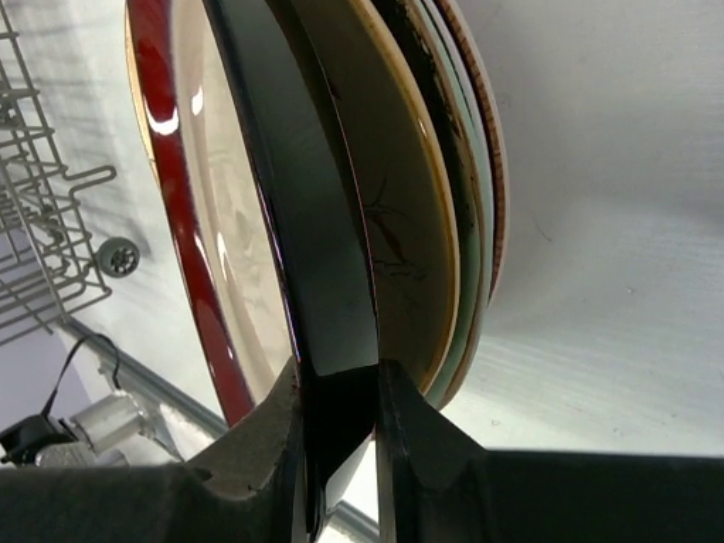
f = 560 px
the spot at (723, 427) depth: 7.1 inches.
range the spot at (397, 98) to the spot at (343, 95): 0.5 inches.
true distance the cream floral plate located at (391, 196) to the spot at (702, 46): 3.4 inches.
